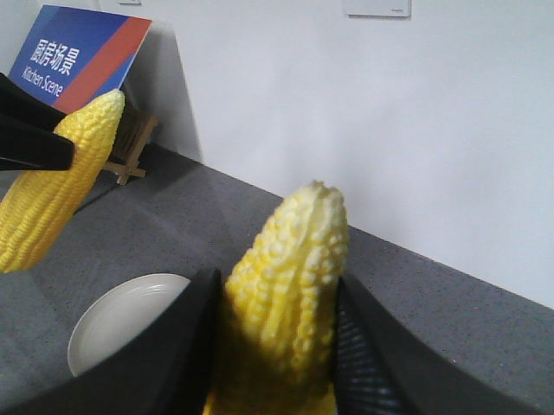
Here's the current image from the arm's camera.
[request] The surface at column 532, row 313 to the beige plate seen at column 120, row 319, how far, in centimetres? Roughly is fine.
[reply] Estimated: 56 centimetres.
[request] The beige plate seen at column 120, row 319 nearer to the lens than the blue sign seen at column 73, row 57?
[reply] Yes
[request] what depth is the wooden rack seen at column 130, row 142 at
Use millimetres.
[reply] The wooden rack seen at column 130, row 142 sits about 1010 millimetres away.
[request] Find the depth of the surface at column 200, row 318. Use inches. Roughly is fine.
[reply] The surface at column 200, row 318 sits about 3 inches away.
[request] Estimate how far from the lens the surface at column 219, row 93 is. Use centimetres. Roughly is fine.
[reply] Roughly 82 centimetres.
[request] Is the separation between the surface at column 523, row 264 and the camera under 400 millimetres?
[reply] No
